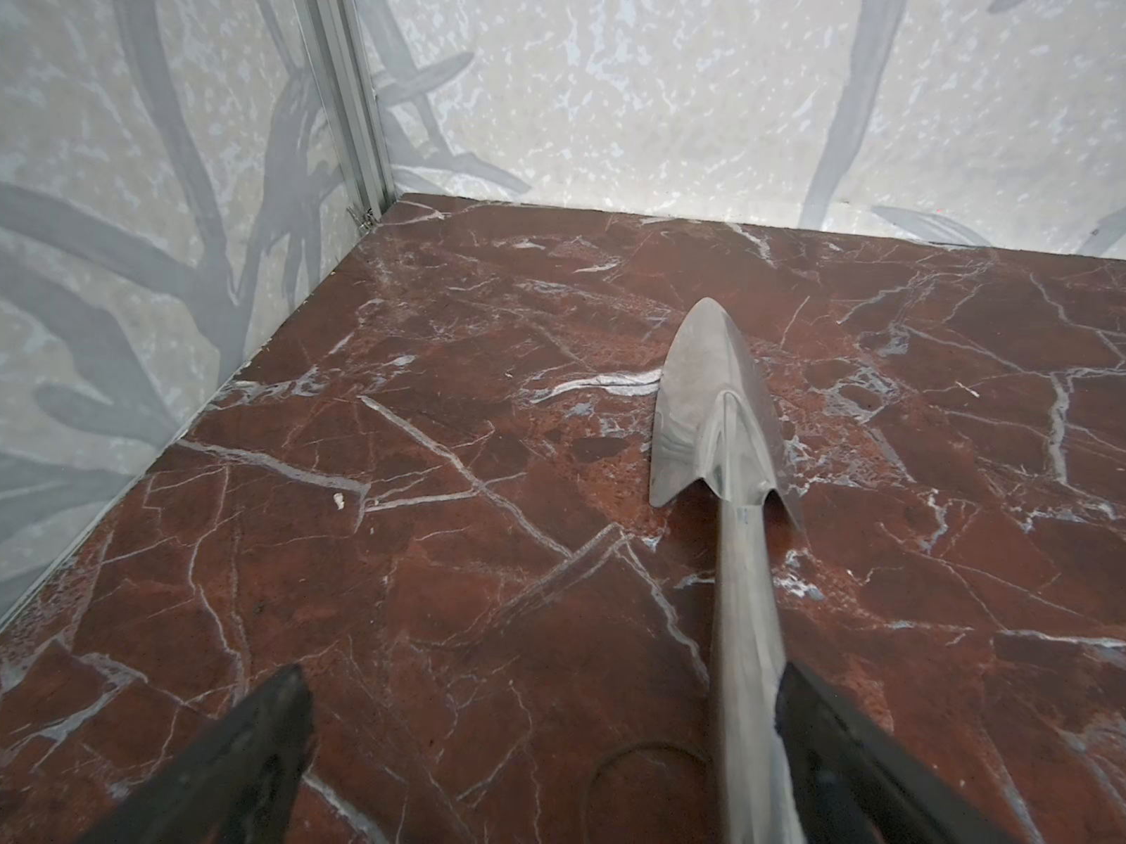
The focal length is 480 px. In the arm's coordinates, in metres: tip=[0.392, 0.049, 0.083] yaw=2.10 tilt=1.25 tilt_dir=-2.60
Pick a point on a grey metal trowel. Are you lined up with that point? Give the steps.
Grey metal trowel: at (716, 420)
Going straight down, the gripper lands at: (545, 778)
Gap right in the image ≈ 0.076 m
Gap up in the image ≈ 0.116 m
Image right, in the arm's axes = (cos(yaw), sin(yaw)) = (cos(2.10), sin(2.10)) = (-0.505, 0.863)
Image up, in the arm's axes = (-sin(yaw), cos(yaw)) = (-0.863, -0.505)
Move = gap right × image right + gap up × image up = 0.076 × (-0.505, 0.863) + 0.116 × (-0.863, -0.505) = (-0.138, 0.007) m
New position = tip + move = (0.392, 0.049) + (-0.138, 0.007) = (0.254, 0.056) m
Distance to move = √((-0.138)² + 0.007²) = 0.138 m
Lined up (within 0.02 m)? 0.138 ≥ 0.02, so no
